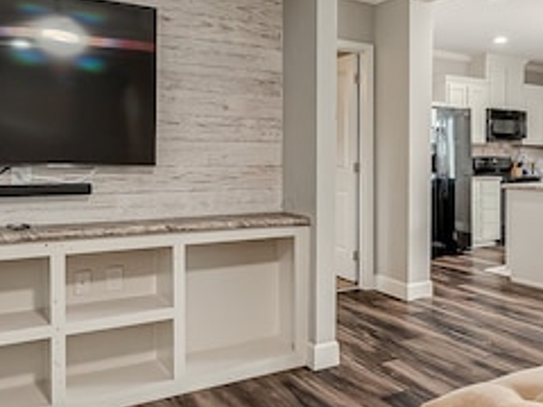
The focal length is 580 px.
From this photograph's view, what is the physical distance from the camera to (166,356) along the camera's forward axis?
3.39 meters

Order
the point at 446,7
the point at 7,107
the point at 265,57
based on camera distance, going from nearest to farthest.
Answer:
the point at 7,107 → the point at 265,57 → the point at 446,7

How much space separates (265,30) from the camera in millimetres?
3627

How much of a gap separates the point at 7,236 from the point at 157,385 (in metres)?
1.00

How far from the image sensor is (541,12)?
5.07m

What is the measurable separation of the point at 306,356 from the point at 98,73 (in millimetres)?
1872

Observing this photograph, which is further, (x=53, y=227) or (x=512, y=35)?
(x=512, y=35)

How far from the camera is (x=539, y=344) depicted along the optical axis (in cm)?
339

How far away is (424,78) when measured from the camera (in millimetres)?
4639

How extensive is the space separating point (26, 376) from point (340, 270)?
315cm

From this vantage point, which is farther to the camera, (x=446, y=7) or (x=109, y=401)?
(x=446, y=7)

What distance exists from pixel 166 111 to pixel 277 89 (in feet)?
2.23

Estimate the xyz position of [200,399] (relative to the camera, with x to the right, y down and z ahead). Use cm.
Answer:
(-30, 96, 312)

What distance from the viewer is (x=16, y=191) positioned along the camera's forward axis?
315 cm

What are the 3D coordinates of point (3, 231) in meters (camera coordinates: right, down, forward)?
(-1.12, 0.11, 2.95)

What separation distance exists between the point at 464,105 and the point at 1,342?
5809 mm

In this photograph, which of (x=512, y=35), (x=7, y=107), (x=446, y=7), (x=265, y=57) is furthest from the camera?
(x=512, y=35)

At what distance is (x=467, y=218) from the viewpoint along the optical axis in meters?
6.75

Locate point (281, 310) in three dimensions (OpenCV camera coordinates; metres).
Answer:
(0.11, 0.65, 3.67)

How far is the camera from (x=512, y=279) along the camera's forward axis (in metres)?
5.06

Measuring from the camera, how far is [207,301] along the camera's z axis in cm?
359

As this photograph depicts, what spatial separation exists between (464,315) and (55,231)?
273 centimetres

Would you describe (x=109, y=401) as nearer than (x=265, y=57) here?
Yes
